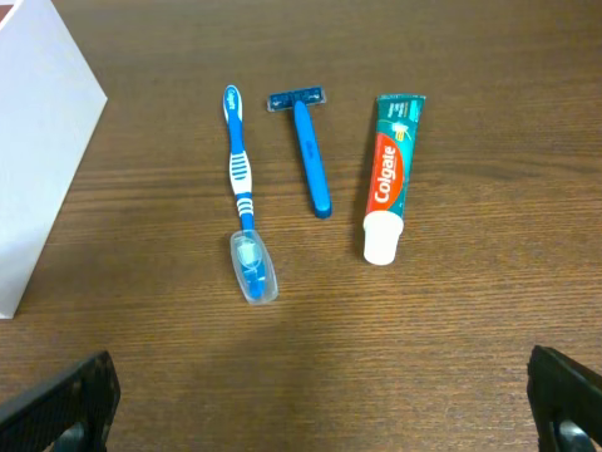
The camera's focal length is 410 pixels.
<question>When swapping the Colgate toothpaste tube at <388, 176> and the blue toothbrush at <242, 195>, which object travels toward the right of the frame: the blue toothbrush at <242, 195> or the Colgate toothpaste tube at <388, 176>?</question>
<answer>The blue toothbrush.</answer>
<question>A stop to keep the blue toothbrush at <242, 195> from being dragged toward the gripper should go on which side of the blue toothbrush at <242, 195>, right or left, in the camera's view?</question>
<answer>Right.</answer>
